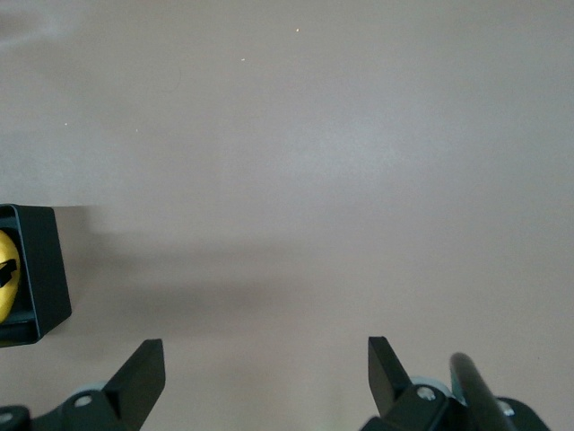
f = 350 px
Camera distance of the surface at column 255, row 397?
~70.0 cm
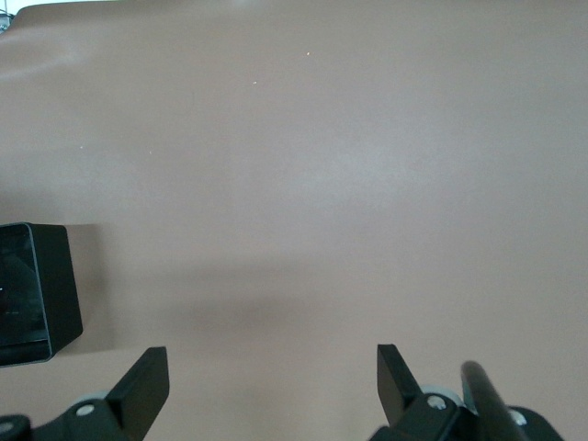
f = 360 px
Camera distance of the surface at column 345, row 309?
~68.5 cm
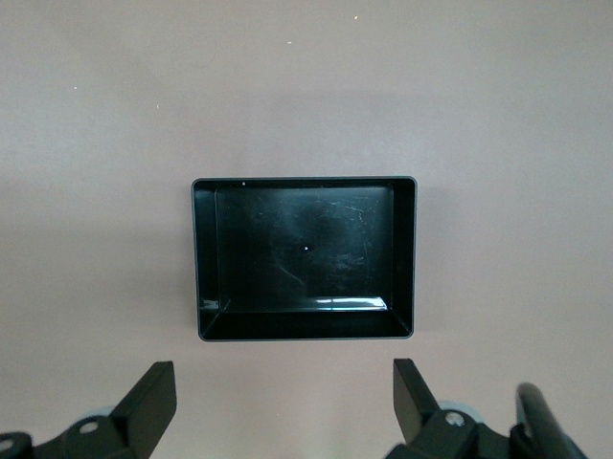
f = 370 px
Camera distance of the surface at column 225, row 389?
~67.1 cm
